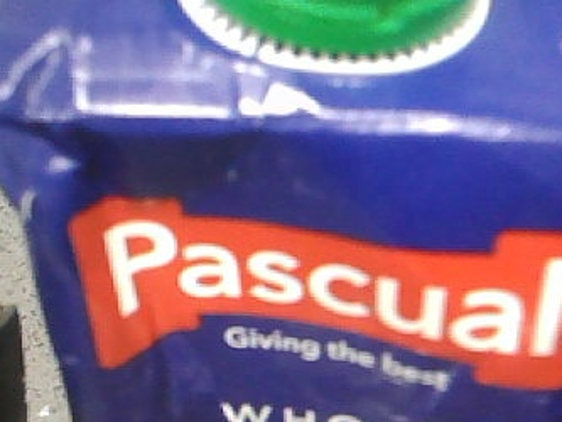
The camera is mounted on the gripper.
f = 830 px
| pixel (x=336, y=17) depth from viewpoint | 6.4cm |
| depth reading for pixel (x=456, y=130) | 6.2cm |
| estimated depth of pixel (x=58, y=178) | 6.6cm |
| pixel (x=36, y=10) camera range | 7.0cm |
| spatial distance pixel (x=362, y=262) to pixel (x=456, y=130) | 1.5cm |
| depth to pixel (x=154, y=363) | 8.1cm |
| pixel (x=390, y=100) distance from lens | 6.3cm |
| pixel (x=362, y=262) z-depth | 7.0cm |
